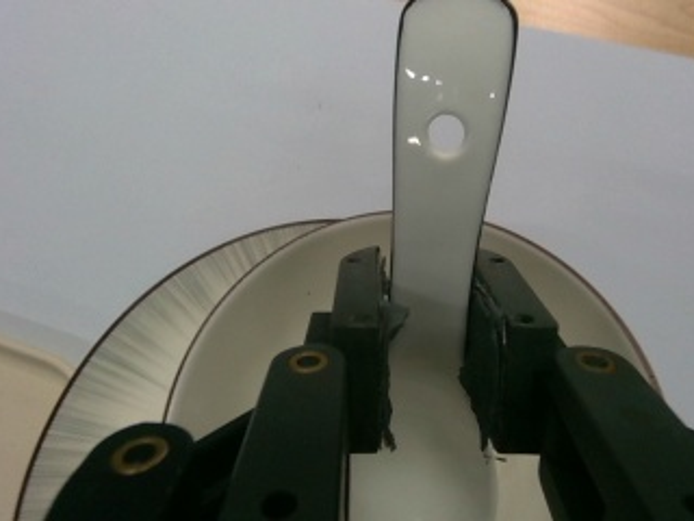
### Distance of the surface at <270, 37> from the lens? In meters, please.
About 0.27 m

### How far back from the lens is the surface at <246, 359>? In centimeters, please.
About 13 cm

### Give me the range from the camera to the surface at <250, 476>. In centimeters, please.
About 5 cm

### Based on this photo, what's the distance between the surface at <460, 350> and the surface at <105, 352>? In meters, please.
About 0.13 m

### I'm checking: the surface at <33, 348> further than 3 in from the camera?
Yep

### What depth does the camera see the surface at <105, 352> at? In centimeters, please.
About 16 cm

